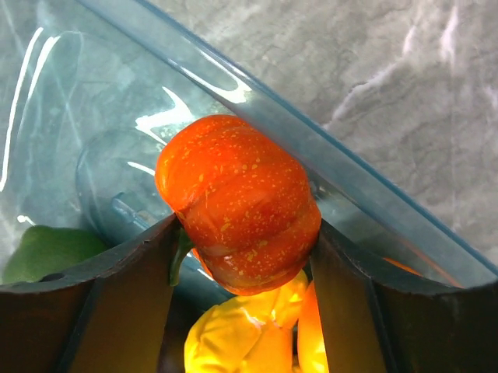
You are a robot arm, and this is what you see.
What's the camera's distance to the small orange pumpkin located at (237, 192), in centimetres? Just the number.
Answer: 10.7
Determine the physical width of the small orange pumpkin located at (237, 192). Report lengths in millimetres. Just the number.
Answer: 50
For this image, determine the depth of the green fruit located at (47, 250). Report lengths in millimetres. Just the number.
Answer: 183
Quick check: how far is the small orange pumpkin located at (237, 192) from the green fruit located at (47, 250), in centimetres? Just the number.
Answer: 14.6
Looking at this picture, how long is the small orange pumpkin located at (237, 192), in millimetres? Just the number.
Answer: 75
